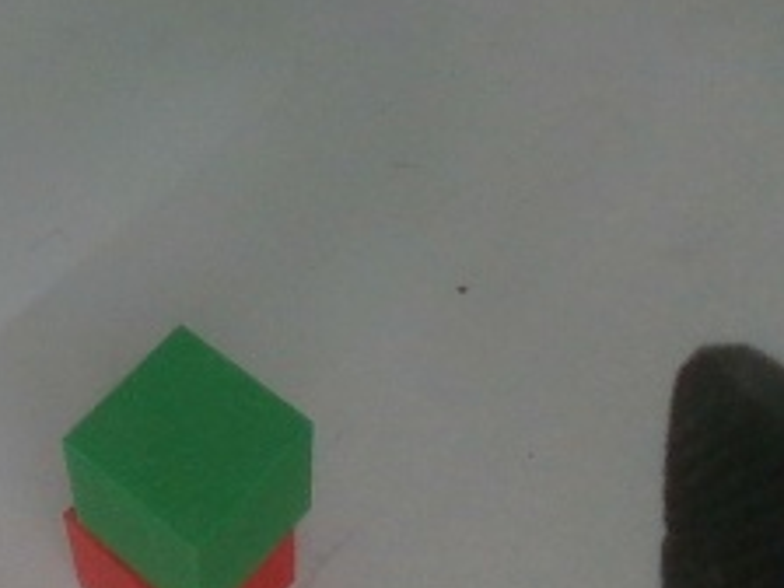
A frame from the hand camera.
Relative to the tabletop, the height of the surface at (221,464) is twelve centimetres.
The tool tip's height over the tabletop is thirty-nine centimetres.
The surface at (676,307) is zero centimetres above the tabletop.
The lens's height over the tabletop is fifty centimetres.
